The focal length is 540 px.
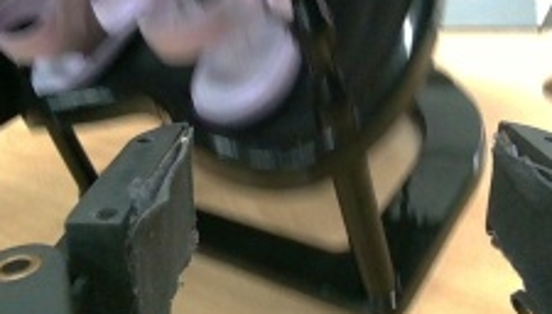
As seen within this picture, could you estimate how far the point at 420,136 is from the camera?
0.36 meters

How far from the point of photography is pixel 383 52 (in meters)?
0.21

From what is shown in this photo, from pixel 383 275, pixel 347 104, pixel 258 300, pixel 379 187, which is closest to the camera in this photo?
pixel 347 104

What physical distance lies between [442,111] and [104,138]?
31.2cm

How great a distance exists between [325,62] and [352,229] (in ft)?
0.26

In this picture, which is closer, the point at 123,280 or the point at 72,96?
the point at 123,280

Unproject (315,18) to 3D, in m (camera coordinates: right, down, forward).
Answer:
(0.014, -0.047, 0.179)

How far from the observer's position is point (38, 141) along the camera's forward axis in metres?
0.55

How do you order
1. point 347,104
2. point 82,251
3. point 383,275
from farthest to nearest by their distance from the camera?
1. point 383,275
2. point 347,104
3. point 82,251

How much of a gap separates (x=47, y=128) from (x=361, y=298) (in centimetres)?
21.2

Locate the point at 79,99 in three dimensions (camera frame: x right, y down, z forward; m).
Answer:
(-0.111, -0.033, 0.306)

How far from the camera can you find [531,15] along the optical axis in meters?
1.60

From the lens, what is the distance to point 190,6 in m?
0.26

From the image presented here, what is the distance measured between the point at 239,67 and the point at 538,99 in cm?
23.8

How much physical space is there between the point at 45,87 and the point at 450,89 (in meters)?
0.28

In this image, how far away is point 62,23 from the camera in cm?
29.8

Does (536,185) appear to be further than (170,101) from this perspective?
No

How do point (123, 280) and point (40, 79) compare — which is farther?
point (40, 79)

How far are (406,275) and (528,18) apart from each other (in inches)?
63.43

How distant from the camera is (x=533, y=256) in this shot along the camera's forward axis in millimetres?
85

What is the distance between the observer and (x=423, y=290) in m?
0.27

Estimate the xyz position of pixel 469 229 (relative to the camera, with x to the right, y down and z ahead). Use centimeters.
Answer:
(10.6, 3.9, 28.8)

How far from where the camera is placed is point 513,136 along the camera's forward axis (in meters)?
0.09
